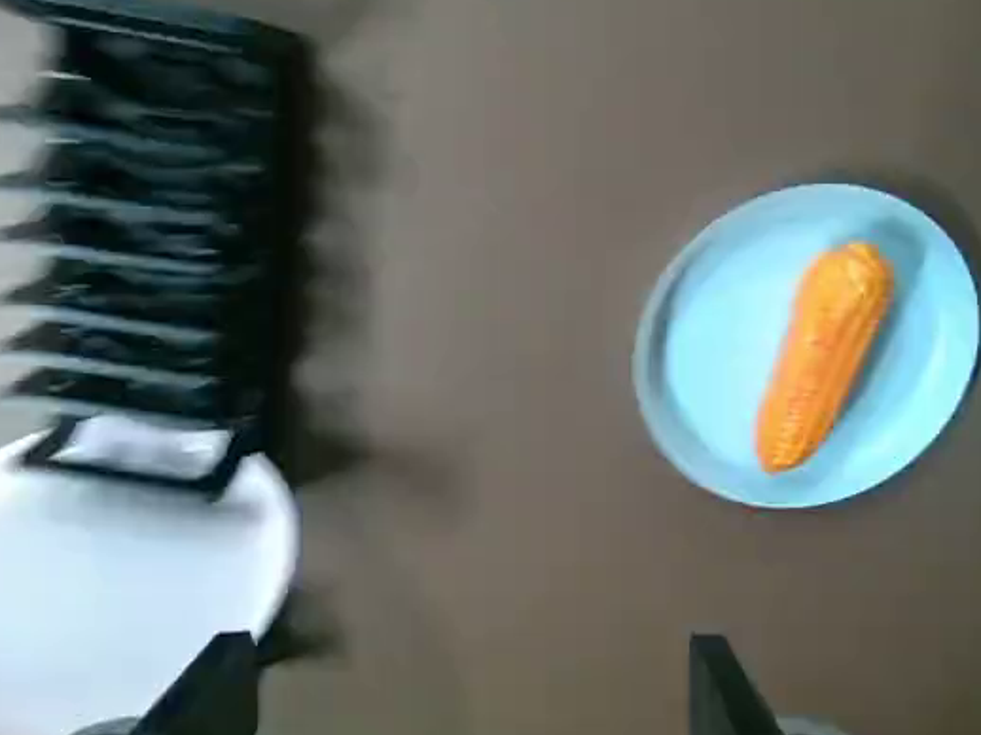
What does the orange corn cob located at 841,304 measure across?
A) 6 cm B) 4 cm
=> B
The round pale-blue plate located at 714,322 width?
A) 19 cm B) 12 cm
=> A
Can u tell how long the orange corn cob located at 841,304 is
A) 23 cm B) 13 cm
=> B
